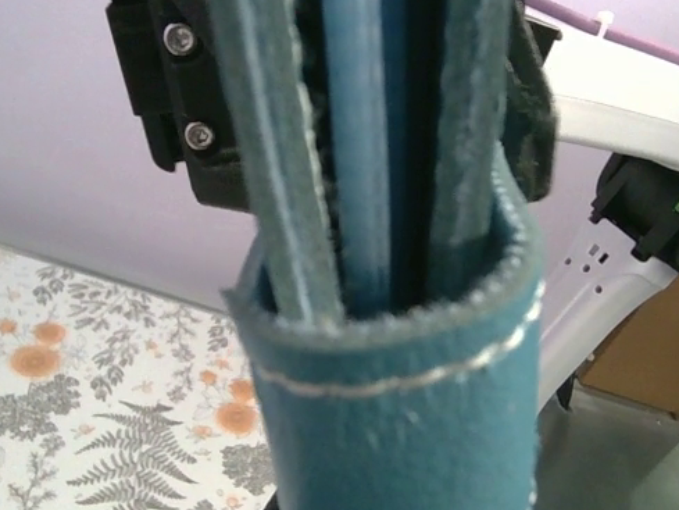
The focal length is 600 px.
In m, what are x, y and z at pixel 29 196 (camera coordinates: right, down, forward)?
(-0.372, -0.070, 0.741)

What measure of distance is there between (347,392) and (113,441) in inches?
21.59

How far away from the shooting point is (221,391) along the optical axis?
0.633 meters

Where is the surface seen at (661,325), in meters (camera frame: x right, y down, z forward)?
(0.454, 0.100, 0.819)

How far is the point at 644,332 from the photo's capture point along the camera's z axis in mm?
827

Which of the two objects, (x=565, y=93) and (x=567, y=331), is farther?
(x=567, y=331)

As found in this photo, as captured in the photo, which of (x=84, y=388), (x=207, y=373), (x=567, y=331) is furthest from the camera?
(x=207, y=373)

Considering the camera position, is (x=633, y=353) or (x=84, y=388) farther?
(x=633, y=353)

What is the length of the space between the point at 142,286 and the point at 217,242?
4.16 inches

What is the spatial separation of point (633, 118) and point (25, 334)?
570 mm

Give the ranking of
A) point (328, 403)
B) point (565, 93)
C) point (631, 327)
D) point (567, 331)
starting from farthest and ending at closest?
point (631, 327), point (567, 331), point (565, 93), point (328, 403)

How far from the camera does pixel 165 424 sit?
0.573 meters

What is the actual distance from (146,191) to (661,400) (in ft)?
2.614

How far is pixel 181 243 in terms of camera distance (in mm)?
774

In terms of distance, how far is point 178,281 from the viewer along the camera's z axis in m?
0.800

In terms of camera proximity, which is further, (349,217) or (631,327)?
(631,327)

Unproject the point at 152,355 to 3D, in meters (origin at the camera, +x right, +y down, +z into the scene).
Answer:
(-0.195, 0.104, 0.642)

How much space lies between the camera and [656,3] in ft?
2.009

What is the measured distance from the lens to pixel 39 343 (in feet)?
1.970

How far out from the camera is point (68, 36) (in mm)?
650

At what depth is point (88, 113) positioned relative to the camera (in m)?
0.691

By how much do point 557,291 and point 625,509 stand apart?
1.307ft

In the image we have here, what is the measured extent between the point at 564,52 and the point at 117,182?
591 mm
